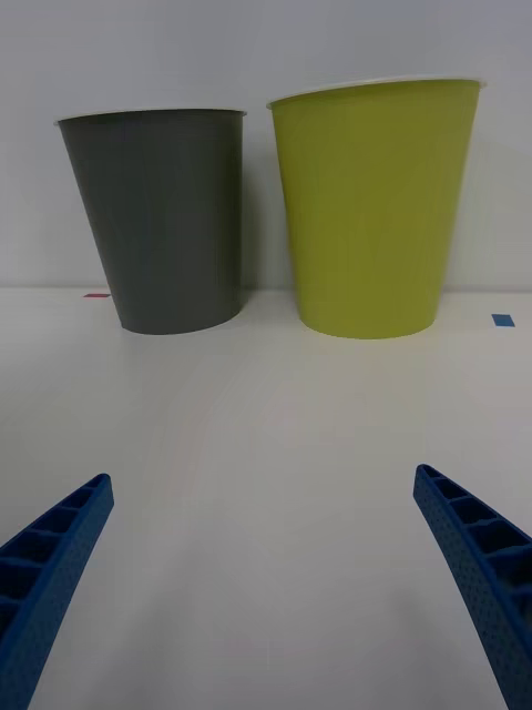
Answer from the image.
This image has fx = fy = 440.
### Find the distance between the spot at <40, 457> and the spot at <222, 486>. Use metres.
Roughly 0.138m in a straight line.

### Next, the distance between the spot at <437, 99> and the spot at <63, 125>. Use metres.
I'd say 0.343m.

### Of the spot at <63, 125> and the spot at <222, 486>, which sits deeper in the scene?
The spot at <63, 125>, by depth.

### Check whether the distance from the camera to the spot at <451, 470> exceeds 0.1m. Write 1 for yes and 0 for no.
1

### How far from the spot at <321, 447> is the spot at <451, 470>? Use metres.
Roughly 0.082m in a straight line.

